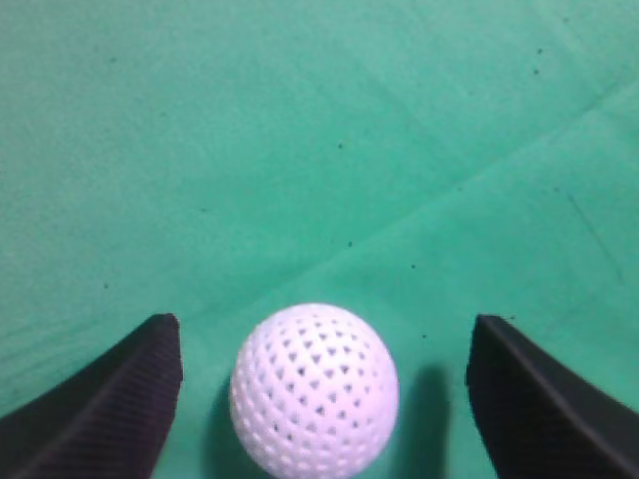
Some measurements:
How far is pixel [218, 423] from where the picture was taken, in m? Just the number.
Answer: 0.144
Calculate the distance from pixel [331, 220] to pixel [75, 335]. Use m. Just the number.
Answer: 0.078
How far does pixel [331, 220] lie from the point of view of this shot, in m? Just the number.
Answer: 0.145
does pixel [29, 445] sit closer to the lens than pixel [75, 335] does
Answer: yes
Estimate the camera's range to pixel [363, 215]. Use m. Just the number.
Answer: 0.145
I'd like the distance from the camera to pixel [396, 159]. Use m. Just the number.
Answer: 0.146
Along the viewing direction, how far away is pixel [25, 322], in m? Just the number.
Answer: 0.142
